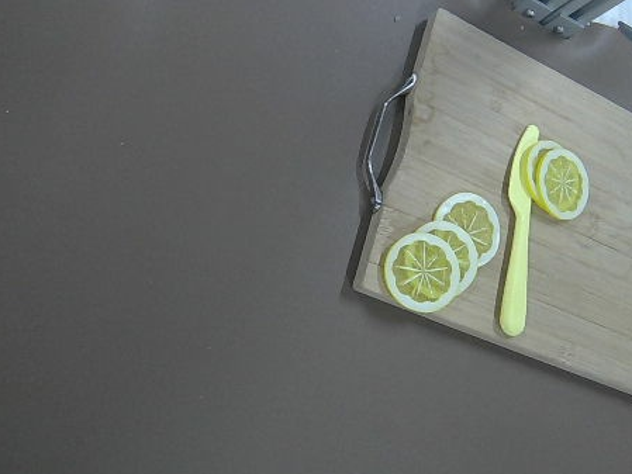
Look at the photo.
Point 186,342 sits 42.9 centimetres from the camera.
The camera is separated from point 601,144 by 56.2 centimetres.
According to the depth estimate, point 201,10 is 47.0 centimetres from the camera.
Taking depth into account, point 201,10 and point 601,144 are 35.0 centimetres apart.
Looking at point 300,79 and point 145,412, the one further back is point 300,79.
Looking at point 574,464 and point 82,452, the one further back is point 574,464.
